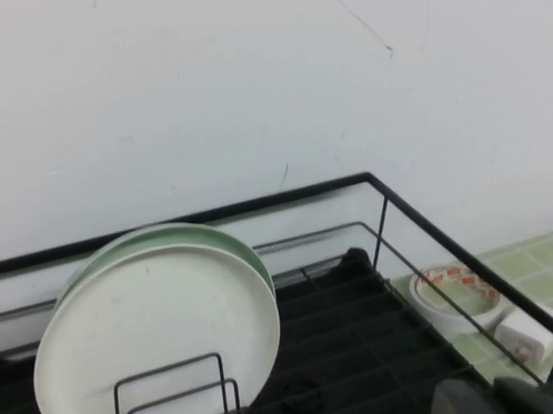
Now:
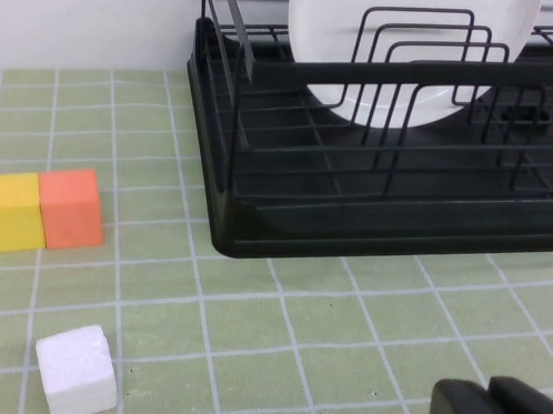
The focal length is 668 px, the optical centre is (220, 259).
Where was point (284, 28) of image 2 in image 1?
hidden
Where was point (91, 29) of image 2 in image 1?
out of view
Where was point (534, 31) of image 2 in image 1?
[297, 278]
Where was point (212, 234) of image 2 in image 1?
out of view
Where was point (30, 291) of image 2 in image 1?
out of view
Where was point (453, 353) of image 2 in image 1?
out of view
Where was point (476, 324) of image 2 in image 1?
out of view
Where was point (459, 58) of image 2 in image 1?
[221, 377]
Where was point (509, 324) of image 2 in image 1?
out of view
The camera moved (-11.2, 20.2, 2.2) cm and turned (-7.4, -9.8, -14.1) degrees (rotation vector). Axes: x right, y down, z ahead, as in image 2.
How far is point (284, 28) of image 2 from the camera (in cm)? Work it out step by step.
Same point in image 1: hidden, so can't triangulate
Depth by eye ≈ 68.2 cm
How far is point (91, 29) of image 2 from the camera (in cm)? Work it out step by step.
Same point in image 1: out of view, so can't triangulate
Depth by eye ≈ 65.1 cm
